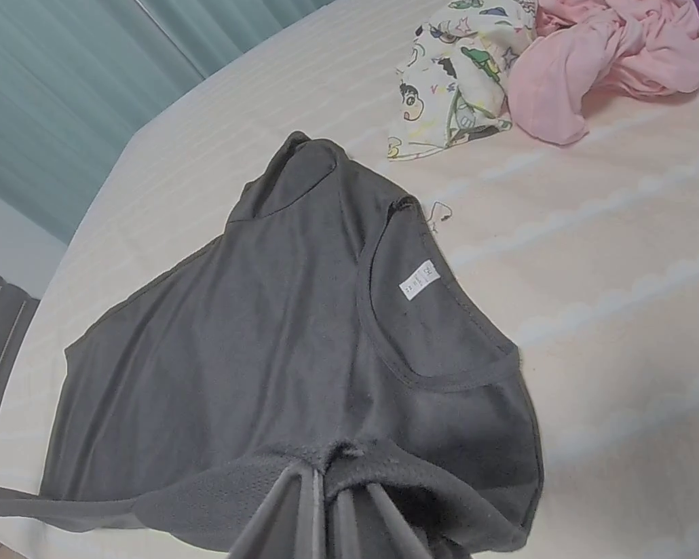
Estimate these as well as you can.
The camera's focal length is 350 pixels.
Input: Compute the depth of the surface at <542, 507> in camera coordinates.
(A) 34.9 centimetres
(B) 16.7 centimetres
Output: B
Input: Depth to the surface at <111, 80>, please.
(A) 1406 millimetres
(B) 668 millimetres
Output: A
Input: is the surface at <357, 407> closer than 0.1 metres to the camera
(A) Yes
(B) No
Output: B
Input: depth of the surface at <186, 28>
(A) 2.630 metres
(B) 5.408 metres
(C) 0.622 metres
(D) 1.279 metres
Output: D
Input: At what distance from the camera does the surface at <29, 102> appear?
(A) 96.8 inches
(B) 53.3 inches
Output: B
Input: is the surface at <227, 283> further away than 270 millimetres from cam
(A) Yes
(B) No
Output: A
